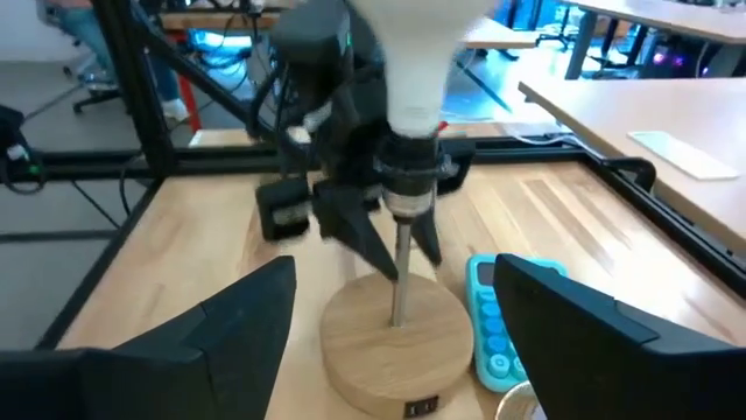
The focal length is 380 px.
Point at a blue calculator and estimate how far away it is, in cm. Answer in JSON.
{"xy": [501, 372], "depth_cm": 33.2}
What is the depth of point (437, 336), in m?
0.354
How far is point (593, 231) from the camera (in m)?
0.542
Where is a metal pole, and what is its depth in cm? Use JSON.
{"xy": [125, 63], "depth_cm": 52.6}
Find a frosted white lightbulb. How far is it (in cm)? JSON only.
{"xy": [415, 46], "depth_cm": 19.5}
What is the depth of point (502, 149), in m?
0.731
